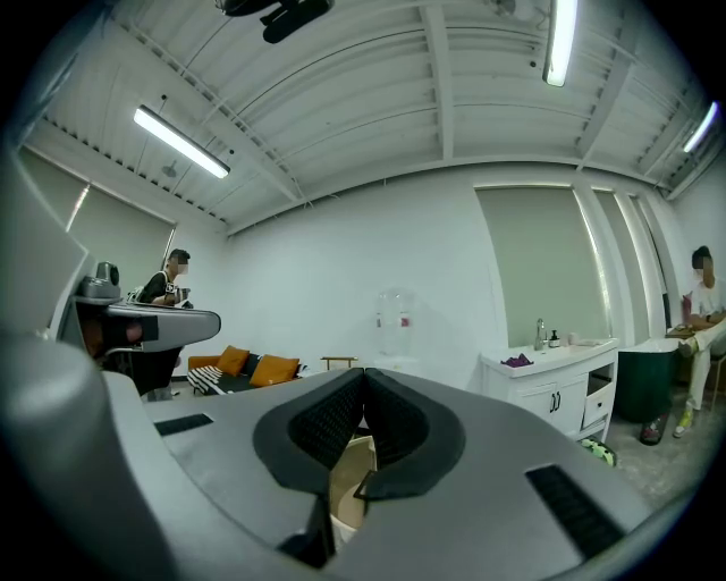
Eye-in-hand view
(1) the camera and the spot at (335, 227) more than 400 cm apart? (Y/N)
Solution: N.
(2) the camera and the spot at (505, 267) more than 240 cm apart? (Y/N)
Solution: N.
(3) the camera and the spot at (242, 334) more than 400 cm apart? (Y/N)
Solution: N.
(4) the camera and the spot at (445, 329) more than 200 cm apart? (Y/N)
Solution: N.
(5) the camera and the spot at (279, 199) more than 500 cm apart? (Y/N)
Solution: N.
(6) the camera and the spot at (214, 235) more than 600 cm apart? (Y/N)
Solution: N.
